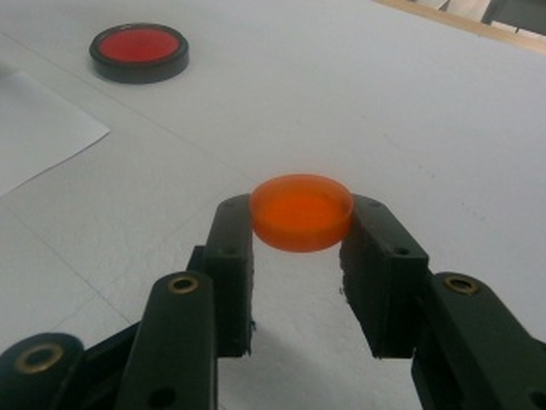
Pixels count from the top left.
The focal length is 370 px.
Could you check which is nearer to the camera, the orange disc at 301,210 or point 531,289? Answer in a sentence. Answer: Of the orange disc at 301,210 and point 531,289, the camera is closer to the orange disc at 301,210.
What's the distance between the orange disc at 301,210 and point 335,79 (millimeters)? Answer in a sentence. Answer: The 3D distance between the orange disc at 301,210 and point 335,79 comes to 214 mm.
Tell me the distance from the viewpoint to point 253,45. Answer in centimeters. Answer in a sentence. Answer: In this image, the depth of point 253,45 is roughly 30.2 cm.
